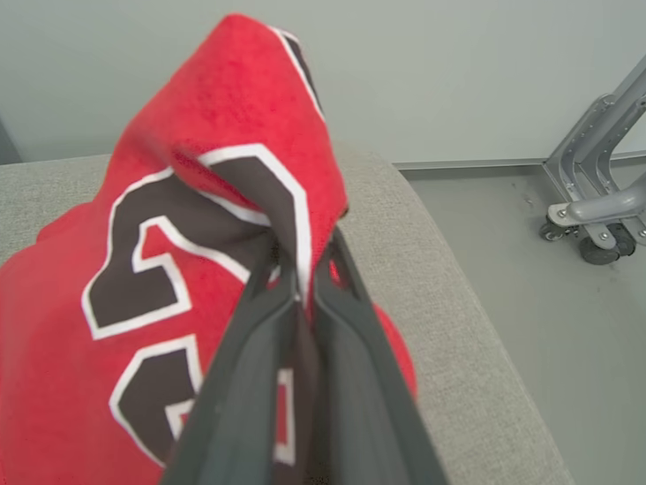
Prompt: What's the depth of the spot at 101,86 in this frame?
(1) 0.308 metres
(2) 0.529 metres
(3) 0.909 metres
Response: 2

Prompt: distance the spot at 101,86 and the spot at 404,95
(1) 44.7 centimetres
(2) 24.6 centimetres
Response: 1

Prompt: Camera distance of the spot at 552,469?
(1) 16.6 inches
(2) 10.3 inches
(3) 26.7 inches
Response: 2

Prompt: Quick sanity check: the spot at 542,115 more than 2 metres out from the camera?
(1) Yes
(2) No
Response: 2

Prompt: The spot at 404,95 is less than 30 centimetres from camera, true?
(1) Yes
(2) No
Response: 2

